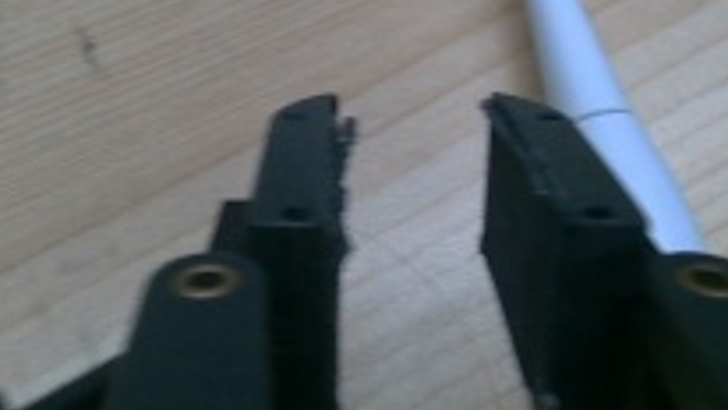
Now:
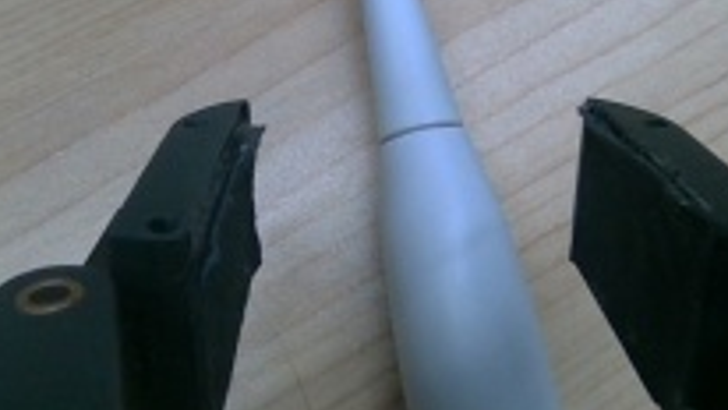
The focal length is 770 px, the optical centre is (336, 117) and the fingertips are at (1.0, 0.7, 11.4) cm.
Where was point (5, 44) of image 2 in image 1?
[199, 56]
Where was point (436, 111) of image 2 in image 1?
[611, 99]
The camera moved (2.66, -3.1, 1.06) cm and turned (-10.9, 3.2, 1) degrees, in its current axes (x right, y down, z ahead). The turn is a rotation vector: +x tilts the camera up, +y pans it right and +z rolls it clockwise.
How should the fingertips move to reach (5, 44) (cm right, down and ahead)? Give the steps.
Same point in image 1: (199, 56)
Lens distortion: small
Corrected for the turn = (199, 56) rotated by (10.9, -3.2, -1) degrees = (146, -94)
Shift in x = 146 − 5 = 141 px
Pixels from centre = 146 − 336 = -190 px
Depth = (focal length × move right − pixels from centre × move ahead) ÷ shift = (770 × 2.66 − (-190) × 1.06) ÷ 141 = (2048.2 − (-201.4)) ÷ 141 = 2249.6 ÷ 141 = 16.0 cm
Right of the camera = (x − centre x) × depth ÷ focal length = (5 − 336) × 16.0 ÷ 770 = -6.9 cm
Down from the camera = (y − centre y) × depth ÷ focal length = (44 − 117) × 16.0 ÷ 770 = -1.5 cm
From the fingertips = (right, down, depth) − fingertips = (-6.9, -1.5, 16.0) − (1.0, 0.7, 11.4) = (-7.9, -2.2, 4.6) cm
Is that point where the fingertips would close? no
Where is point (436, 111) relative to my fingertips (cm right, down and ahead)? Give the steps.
Same point in image 1: (611, 99)
Lens distortion: small
Corrected for the turn = (611, 99) rotated by (10.9, -3.2, -1) degrees = (567, -53)
Shift in y = -53 − 111 = -164 px
Pixels from centre = -53 − 117 = -170 px
Depth = (focal length × move down − pixels from centre × move ahead) ÷ shift = (770 × (-3.1) − (-170) × 1.06) ÷ (-164) = (-2387 − (-180.2)) ÷ (-164) = -2206.8 ÷ (-164) = 13.5 cm
Right of the camera = (x − centre x) × depth ÷ focal length = (436 − 336) × 13.5 ÷ 770 = 1.8 cm
Down from the camera = (y − centre y) × depth ÷ focal length = (111 − 117) × 13.5 ÷ 770 = -0.1 cm
From the fingertips = (right, down, depth) − fingertips = (1.8, -0.1, 13.5) − (1.0, 0.7, 11.4) = (0.8, -0.8, 2.1) cm
Is that point where the fingertips would close? no
